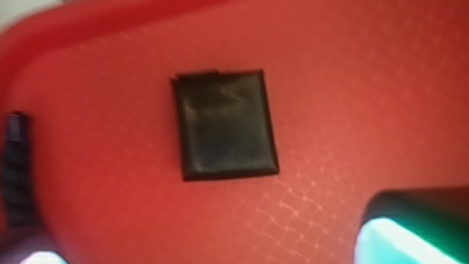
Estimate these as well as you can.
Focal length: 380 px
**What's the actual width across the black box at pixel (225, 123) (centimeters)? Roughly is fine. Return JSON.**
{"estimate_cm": 4}

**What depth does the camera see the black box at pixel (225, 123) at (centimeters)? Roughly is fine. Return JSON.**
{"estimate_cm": 17}

